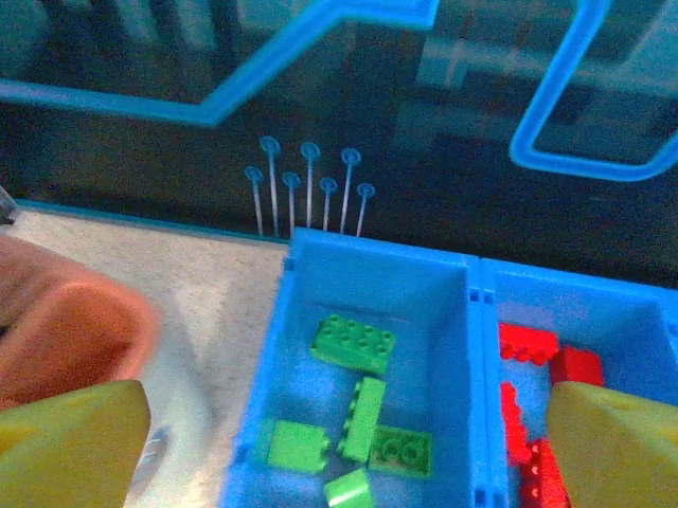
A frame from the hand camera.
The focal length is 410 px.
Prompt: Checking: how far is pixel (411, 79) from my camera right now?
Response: 30.4 cm.

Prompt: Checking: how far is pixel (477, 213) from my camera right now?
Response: 41.0 cm.

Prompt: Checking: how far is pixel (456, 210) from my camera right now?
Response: 41.0 cm.

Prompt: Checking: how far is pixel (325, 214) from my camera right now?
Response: 44.1 cm.

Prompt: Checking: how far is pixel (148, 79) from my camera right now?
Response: 33.3 cm.

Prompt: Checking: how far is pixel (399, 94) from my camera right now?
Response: 31.5 cm.

